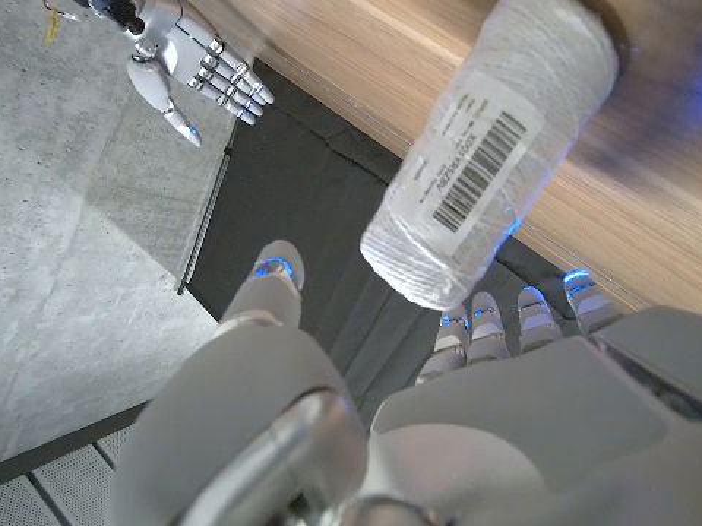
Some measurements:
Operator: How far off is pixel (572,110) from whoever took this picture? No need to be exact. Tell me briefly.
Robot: Measured from the camera, pixel (572,110) is 97 millimetres away.
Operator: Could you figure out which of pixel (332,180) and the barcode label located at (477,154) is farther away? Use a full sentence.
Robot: From the camera's viewpoint, the farther of pixel (332,180) and the barcode label located at (477,154) is pixel (332,180).
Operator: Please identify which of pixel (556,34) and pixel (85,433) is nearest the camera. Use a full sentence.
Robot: Pixel (556,34) and pixel (85,433) differ in depth, and the closer of them is pixel (556,34).
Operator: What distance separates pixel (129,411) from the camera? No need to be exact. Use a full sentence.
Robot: The estimated depth of pixel (129,411) from the camera is 1650 millimetres.
